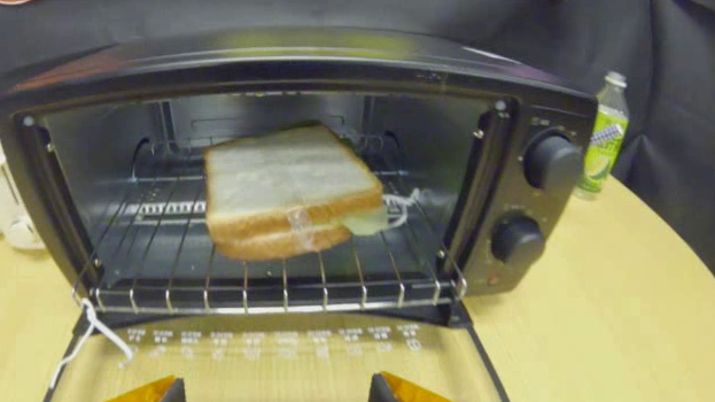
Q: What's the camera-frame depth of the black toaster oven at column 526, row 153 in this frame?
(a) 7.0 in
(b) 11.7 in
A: a
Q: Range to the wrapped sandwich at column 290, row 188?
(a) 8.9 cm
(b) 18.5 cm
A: b
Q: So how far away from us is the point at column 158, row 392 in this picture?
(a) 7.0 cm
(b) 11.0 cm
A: b
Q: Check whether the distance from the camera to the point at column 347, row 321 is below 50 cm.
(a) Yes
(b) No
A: a
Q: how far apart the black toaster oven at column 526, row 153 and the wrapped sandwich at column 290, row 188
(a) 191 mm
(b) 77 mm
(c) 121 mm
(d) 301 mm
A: c
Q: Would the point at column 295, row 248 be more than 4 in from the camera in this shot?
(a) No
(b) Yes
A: b
